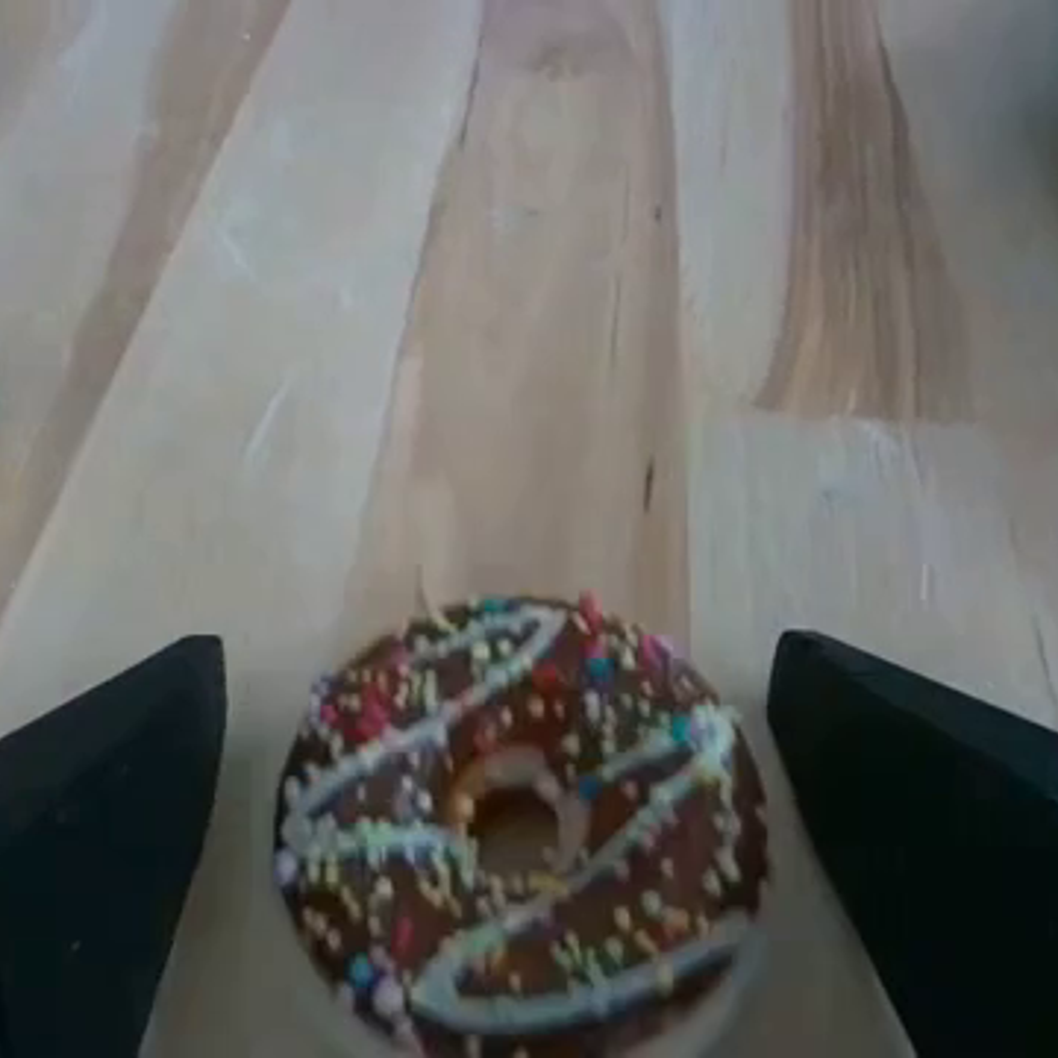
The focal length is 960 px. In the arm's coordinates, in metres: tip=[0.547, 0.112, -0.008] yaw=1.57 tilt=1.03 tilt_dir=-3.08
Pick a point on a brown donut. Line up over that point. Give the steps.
Brown donut: at (521, 818)
Spot straight below the gripper: (525, 686)
Offset right in the picture ≈ -0.001 m
Offset up in the picture ≈ -0.016 m
Picture right, in the arm's axes = (cos(yaw), sin(yaw)) = (cos(1.57), sin(1.57)) = (0.001, 1.000)
Picture up, in the arm's axes = (-sin(yaw), cos(yaw)) = (-1.000, 0.001)
Move = offset right · picture right + offset up · picture up = -0.001 · (0.001, 1.000) + (-0.016) · (-1.000, 0.001) = (0.016, -0.001) m
Target = tip + move = (0.547, 0.112) + (0.016, -0.001) = (0.563, 0.111) m
Distance to move = √(0.016² + (-0.001)²) = 0.016 m
Already lined up (within 0.02 m)? 0.016 < 0.02, so yes
